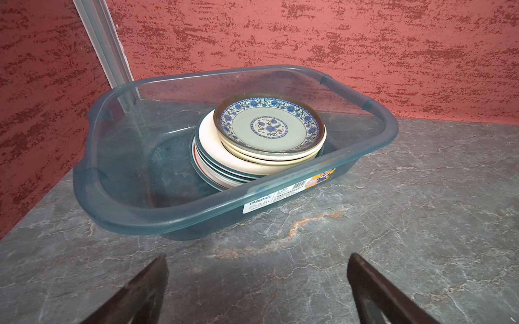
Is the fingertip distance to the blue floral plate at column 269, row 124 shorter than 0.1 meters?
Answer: no
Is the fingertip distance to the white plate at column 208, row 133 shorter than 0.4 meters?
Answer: yes
